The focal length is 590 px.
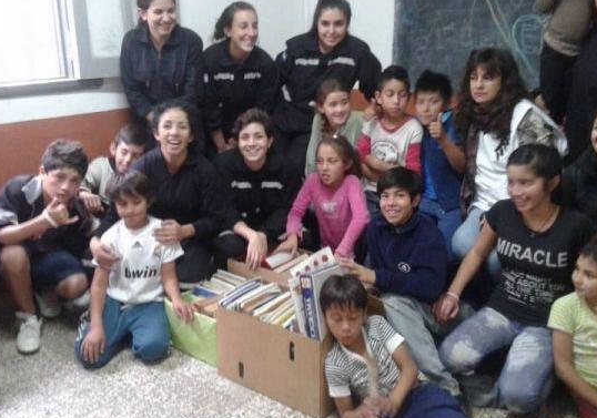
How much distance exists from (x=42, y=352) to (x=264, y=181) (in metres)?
1.10

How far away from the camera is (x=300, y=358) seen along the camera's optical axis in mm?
1726

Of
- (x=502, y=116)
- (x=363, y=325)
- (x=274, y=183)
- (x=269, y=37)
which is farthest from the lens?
(x=269, y=37)

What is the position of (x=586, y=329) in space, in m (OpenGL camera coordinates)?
(0.84, -0.35, -1.70)

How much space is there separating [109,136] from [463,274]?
1831 mm

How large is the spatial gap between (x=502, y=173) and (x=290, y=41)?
1.28m

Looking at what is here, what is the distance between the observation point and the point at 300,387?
1767mm

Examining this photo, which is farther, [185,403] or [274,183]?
[274,183]

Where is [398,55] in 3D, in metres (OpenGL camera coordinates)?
(0.59, 0.91, -3.47)

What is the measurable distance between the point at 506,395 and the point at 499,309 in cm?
33

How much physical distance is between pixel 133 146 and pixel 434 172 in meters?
1.28

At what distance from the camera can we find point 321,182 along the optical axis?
96.1 inches

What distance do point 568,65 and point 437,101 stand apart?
510mm

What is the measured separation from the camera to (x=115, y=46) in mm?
2829

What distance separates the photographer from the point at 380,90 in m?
2.52

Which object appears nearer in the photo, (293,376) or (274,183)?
(293,376)

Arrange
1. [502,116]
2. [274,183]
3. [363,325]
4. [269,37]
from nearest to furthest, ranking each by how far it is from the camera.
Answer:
[363,325] < [502,116] < [274,183] < [269,37]

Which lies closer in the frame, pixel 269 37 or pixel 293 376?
pixel 293 376

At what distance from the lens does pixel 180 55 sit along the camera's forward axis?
9.23ft

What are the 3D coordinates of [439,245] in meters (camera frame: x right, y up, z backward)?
(0.47, -0.12, -1.93)

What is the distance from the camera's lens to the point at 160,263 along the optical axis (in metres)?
2.15

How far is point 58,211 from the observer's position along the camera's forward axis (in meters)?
2.09

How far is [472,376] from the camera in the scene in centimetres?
189
